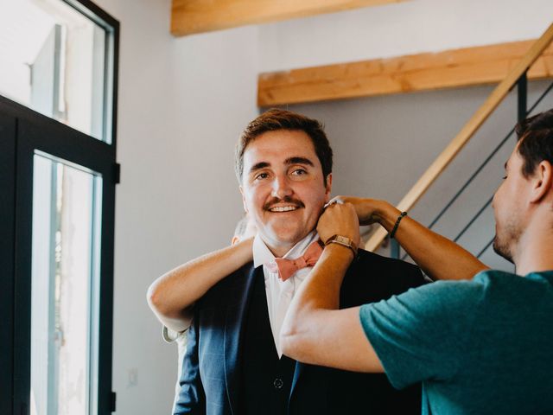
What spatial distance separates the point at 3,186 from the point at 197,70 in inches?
83.9

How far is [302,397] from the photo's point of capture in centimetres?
123

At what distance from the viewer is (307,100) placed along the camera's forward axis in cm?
491

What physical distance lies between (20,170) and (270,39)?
3.38 meters

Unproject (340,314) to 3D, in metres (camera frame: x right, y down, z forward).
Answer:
(0.12, 0.20, 1.04)

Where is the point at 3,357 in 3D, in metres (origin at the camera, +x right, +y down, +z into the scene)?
(-1.12, 0.62, 2.24)

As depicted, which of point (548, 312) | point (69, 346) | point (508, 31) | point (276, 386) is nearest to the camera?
point (548, 312)

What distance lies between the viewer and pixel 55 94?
2.79 metres

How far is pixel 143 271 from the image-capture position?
3346mm

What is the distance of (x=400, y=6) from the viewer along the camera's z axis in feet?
15.6

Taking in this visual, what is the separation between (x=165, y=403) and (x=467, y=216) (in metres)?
2.79

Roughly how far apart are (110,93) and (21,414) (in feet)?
5.60

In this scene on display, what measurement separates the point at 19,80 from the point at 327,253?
73.4 inches

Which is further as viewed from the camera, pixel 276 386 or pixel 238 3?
pixel 238 3

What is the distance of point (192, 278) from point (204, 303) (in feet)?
0.27

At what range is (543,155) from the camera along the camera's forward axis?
1.07 metres

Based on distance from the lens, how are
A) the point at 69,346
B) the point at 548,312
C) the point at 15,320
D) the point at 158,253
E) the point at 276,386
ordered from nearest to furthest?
the point at 548,312 → the point at 276,386 → the point at 15,320 → the point at 69,346 → the point at 158,253

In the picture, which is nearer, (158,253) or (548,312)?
(548,312)

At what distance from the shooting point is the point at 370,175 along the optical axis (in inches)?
194

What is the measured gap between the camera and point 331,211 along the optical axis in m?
1.45

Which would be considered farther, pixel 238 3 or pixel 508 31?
pixel 508 31

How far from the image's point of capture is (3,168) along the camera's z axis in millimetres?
2260

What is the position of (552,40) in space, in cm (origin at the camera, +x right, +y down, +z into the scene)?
(138, -83, 271)
